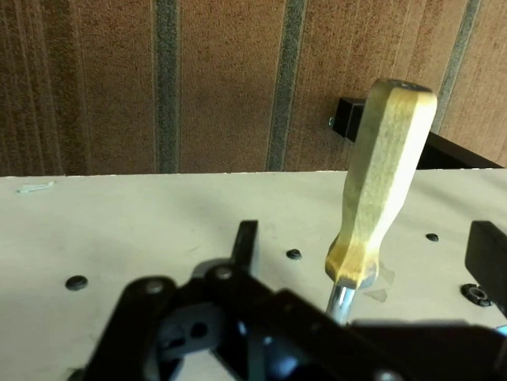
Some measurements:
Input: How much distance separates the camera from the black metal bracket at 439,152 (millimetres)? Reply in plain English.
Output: It's about 851 millimetres away.
